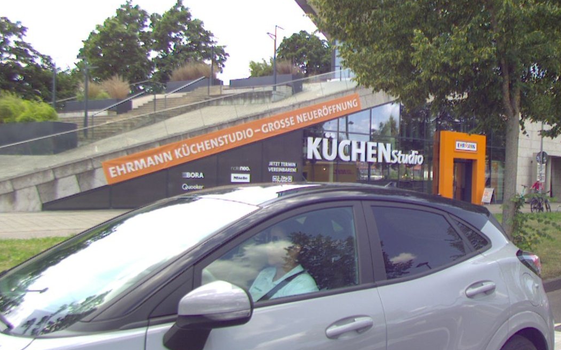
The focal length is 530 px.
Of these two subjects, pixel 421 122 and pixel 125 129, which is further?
pixel 421 122

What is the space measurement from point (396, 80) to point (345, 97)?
15.3 meters

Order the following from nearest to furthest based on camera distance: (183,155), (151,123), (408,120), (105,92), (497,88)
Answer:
(497,88) → (183,155) → (151,123) → (105,92) → (408,120)

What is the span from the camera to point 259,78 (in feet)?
90.9

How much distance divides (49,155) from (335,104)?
11840 mm

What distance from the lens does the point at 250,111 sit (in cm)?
2353

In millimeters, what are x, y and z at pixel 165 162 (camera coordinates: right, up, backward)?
(-4166, 441, -20538)

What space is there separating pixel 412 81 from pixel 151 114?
17.2 m

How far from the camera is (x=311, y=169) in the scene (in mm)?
42010

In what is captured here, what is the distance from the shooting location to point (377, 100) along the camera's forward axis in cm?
2592

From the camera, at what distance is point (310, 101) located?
78.4 feet

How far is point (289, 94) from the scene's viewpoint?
86.4ft

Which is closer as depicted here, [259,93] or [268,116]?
[268,116]

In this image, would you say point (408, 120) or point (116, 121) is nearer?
point (116, 121)

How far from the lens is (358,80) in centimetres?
961

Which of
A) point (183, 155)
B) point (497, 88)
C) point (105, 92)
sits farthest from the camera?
point (105, 92)

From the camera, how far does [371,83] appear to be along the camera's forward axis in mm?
9564

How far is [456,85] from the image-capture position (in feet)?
37.1

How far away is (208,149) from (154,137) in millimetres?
2009

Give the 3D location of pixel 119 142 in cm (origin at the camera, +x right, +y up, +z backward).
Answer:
(-597, 115, -2121)

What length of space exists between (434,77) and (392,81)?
925 millimetres

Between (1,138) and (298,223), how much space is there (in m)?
23.0

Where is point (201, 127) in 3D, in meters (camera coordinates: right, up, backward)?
(-2.99, 1.79, -21.44)
